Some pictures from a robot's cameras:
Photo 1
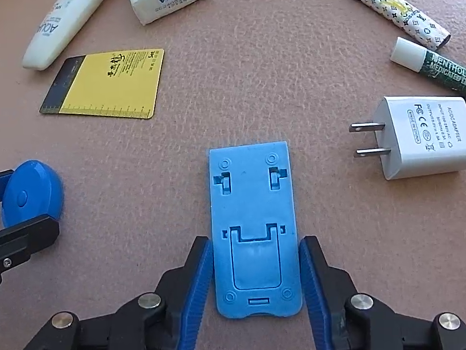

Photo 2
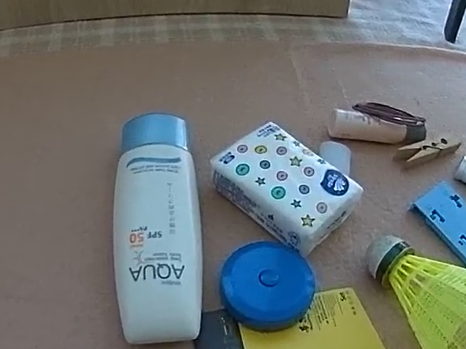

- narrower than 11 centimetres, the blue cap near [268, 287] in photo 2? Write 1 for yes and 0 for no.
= 1
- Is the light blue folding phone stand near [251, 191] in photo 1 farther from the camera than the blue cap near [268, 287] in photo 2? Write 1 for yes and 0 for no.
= 0
